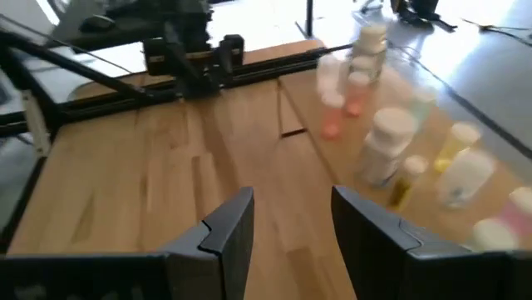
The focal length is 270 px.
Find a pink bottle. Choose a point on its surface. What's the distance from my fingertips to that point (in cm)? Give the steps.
Where the fingertips would meet: at (298, 196), depth ~ 10.9 cm
Pink bottle: at (357, 88), depth ~ 35.9 cm
Forward = object depth - fingertip depth = 35.9 - 10.9 = 25.0 cm
Right of the fingertips ~ 10.4 cm
Down from the fingertips ~ -10.1 cm
Total distance = sqrt(forward**2 + right**2 + down**2) = sqrt(25.0**2 + 10.4**2 + (-10.1)**2) = 28.9 cm
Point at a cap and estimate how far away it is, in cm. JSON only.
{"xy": [466, 132], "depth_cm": 28.1}
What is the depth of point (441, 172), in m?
0.32
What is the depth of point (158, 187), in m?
0.52
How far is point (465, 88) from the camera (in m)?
2.07
